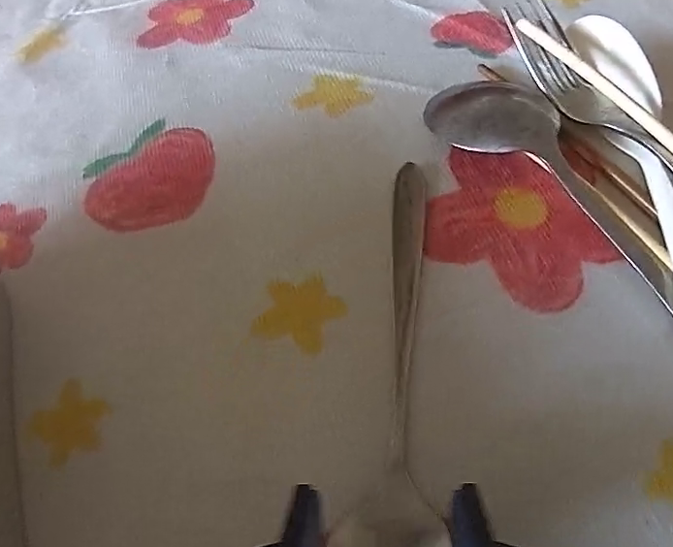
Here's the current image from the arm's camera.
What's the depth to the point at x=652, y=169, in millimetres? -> 178 mm
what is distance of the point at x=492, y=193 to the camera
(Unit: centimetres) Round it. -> 19 cm
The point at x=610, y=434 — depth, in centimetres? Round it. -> 14 cm
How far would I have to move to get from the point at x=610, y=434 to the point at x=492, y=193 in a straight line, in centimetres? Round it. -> 8 cm
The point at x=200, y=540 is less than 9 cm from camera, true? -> no
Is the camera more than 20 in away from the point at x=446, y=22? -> no
